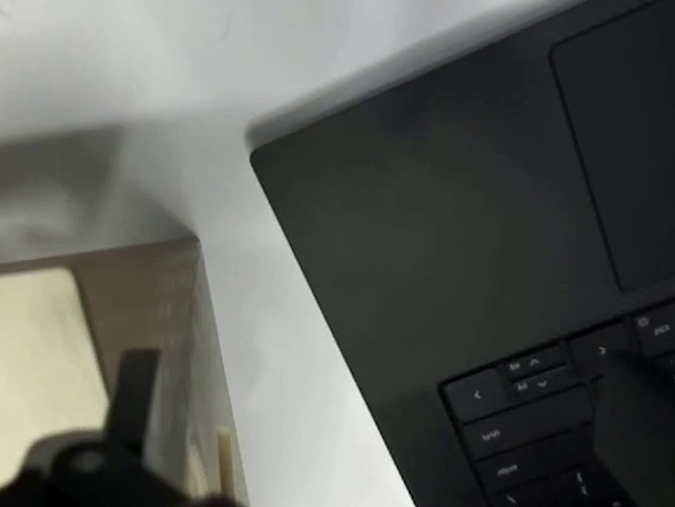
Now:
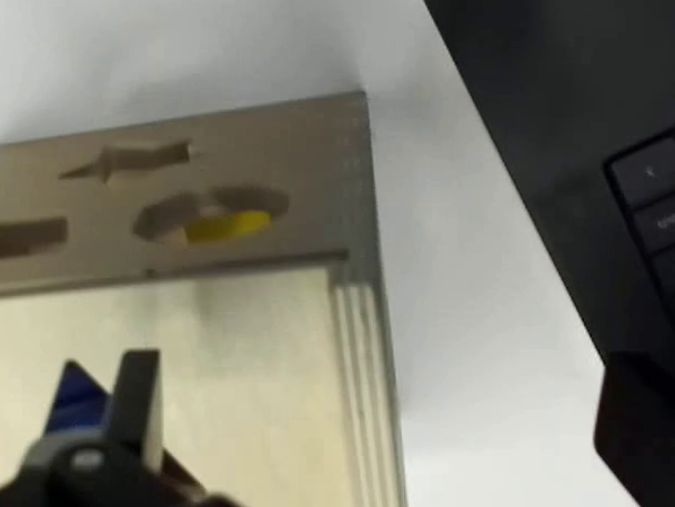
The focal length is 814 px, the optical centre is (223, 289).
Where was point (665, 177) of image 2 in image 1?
[489, 400]
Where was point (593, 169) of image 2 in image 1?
[430, 389]
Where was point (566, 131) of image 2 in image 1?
[407, 356]
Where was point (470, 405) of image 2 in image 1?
out of view
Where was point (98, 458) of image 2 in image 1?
on the gripper
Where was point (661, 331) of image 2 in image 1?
out of view
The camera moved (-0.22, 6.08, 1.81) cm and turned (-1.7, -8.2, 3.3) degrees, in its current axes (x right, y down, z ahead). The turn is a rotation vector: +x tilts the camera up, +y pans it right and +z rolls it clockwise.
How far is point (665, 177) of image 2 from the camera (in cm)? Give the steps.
In image 1: (489, 400)
Lens distortion: small
Corrected for the turn = (489, 400) rotated by (1.7, 8.2, -3.3) degrees = (630, 362)
Shift in y = 362 - 177 = 185 px
Pixels from centre = 362 - 289 = 73 px
Depth = (focal length * move down - pixels from centre * move ahead) / shift = (814 * 6.08 - 73 * 1.81) / 185 = (4949.12 - 132.13) / 185 = 4816.99 / 185 = 26.0 cm
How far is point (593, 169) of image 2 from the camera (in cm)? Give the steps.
In image 1: (430, 389)
Lens distortion: small
Corrected for the turn = (430, 389) rotated by (1.7, 8.2, -3.3) degrees = (564, 353)
Shift in y = 353 - 169 = 184 px
Pixels from centre = 353 - 289 = 64 px
Depth = (focal length * move down - pixels from centre * move ahead) / shift = (814 * 6.08 - 64 * 1.81) / 184 = (4949.12 - 115.84) / 184 = 4833.28 / 184 = 26.3 cm
